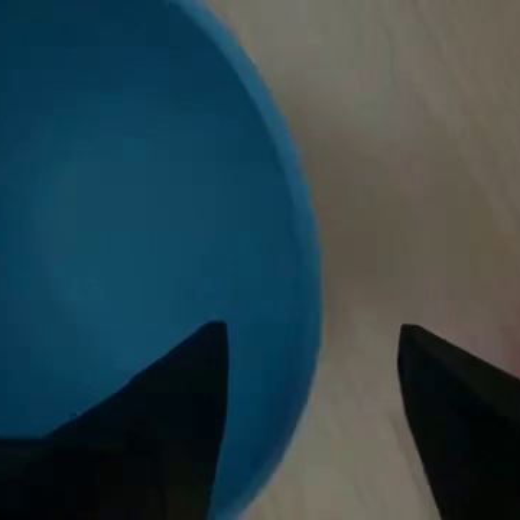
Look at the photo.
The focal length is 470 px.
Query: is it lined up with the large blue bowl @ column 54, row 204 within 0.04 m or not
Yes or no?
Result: no
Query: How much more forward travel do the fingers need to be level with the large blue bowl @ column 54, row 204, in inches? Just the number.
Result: 2.3
